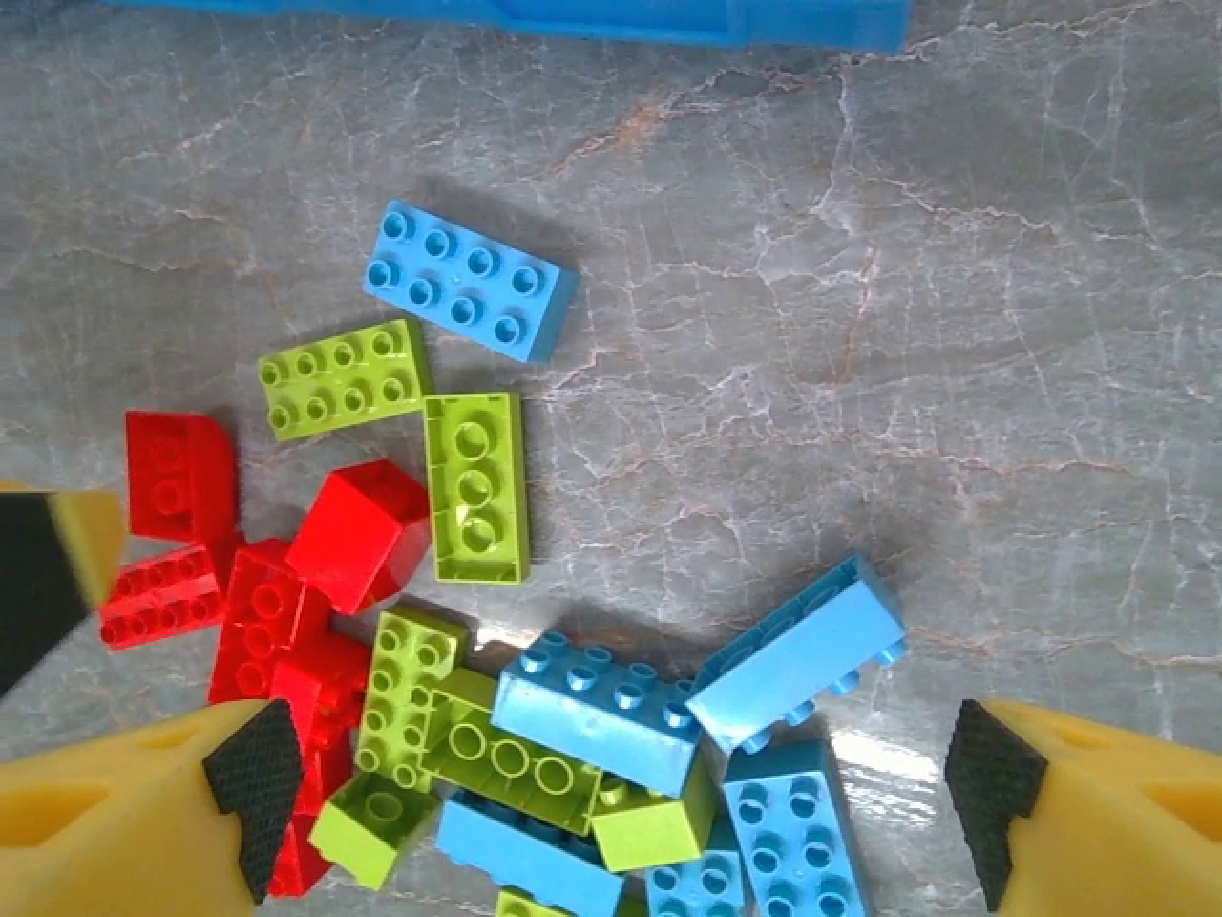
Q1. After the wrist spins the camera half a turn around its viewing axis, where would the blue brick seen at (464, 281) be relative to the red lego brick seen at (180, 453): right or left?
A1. Left.

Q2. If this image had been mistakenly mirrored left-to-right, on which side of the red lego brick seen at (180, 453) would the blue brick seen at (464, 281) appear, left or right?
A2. Left.

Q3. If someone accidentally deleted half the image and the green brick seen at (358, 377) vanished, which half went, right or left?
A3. Left.

